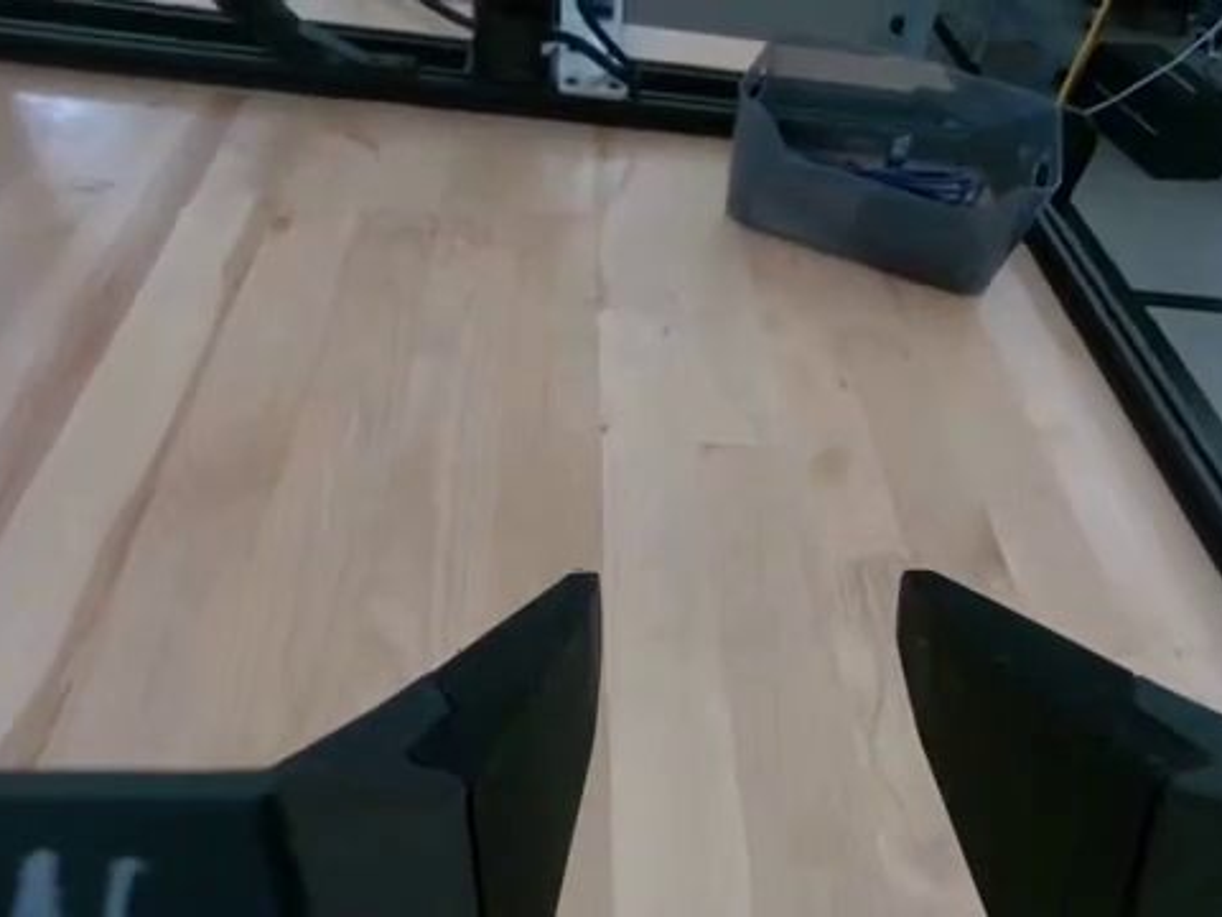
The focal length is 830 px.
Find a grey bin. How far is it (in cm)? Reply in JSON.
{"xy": [843, 110], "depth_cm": 52.4}
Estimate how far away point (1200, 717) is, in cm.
6.6
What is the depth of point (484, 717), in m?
0.07
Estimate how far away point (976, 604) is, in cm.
9.3
